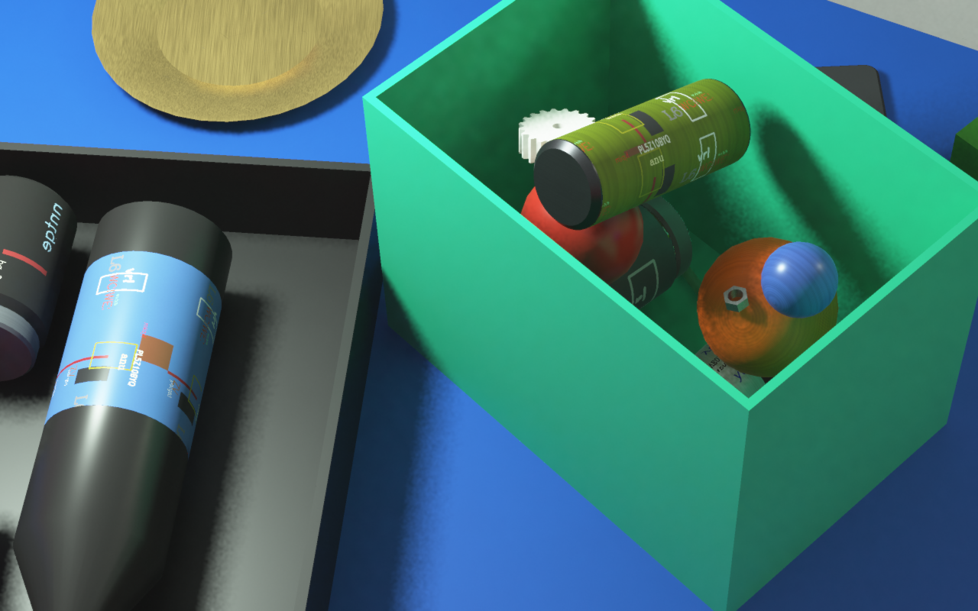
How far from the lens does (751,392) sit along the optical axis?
132.1 cm

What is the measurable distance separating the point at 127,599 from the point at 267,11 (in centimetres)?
51.4

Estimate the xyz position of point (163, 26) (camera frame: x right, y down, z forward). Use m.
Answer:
(-0.235, -0.202, 1.592)

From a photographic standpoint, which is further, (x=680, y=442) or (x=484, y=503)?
(x=484, y=503)

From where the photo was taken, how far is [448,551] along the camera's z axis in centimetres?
132.7

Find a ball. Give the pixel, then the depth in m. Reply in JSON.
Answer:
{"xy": [799, 279], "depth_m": 1.212}

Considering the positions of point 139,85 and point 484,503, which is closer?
point 484,503

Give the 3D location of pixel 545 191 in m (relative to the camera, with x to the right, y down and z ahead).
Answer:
(0.032, -0.064, 1.237)

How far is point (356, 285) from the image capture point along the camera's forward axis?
1.36 meters

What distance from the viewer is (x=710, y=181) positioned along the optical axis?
1409mm

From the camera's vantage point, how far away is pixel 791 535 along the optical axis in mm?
1287

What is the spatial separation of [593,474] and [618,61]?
274mm

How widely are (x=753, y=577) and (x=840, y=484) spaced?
75mm

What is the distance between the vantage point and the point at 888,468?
134.2 centimetres

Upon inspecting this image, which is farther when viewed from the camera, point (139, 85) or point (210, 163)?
point (139, 85)

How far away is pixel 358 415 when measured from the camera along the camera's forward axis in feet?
4.53

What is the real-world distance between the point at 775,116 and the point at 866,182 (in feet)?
0.23

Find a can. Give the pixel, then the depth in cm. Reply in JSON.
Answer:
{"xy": [641, 153], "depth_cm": 122.9}

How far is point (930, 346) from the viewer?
49.59 inches
